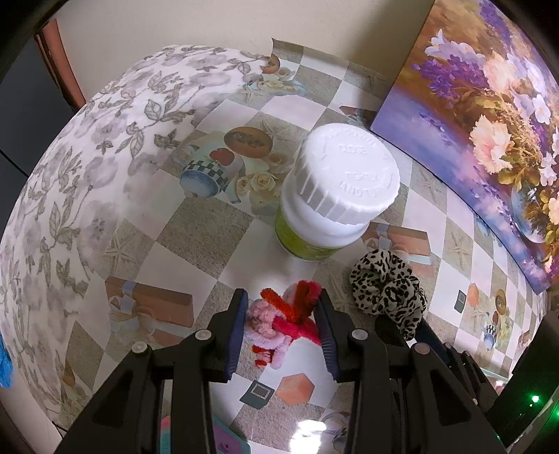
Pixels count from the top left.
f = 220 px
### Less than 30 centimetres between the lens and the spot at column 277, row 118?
Yes.

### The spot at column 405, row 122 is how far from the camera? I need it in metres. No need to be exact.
Depth: 0.20 metres.

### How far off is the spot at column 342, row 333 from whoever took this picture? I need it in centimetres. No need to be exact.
Depth: 8 centimetres.

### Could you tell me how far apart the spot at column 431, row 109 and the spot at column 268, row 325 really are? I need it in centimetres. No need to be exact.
Somewhere around 28 centimetres.

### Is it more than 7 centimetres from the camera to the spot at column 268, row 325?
Yes.

